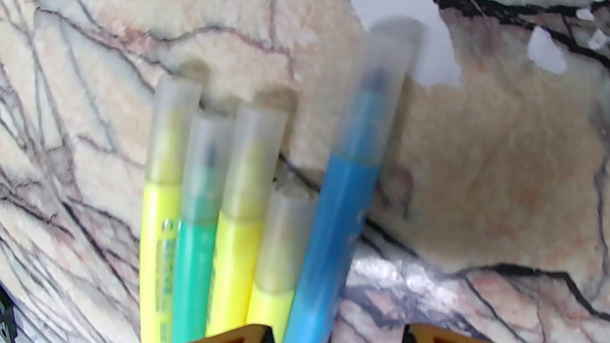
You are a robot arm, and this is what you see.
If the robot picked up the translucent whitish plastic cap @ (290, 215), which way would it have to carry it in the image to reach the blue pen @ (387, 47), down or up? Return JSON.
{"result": "up"}
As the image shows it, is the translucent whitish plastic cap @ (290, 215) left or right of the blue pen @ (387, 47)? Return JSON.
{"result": "left"}
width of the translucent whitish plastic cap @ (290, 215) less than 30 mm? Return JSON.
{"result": true}
